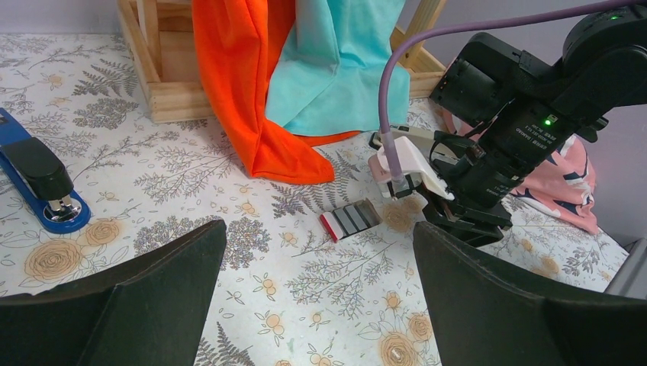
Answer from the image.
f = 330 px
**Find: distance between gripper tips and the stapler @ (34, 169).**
about 25.7 cm

